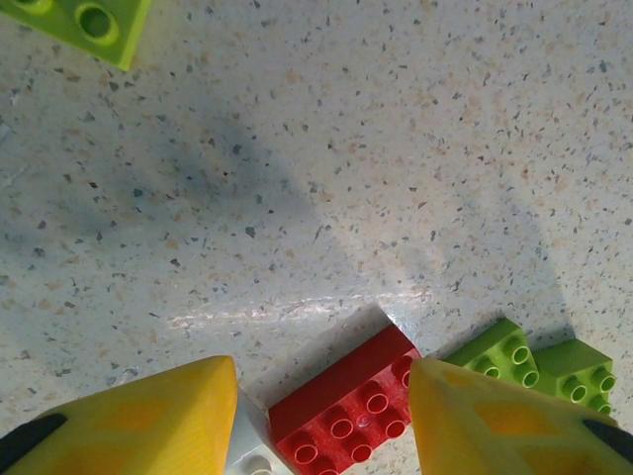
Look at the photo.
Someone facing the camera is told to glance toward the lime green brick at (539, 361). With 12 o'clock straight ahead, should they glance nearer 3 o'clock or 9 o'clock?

9 o'clock

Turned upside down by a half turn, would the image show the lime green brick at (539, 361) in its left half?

yes

